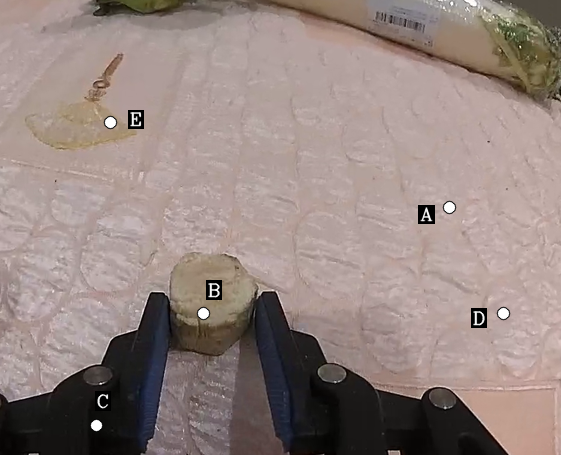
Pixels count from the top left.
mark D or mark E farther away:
Mark E.
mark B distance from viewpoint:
10.8 cm.
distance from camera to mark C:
6.2 cm.
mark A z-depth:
17.1 cm.
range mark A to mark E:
18.5 cm.
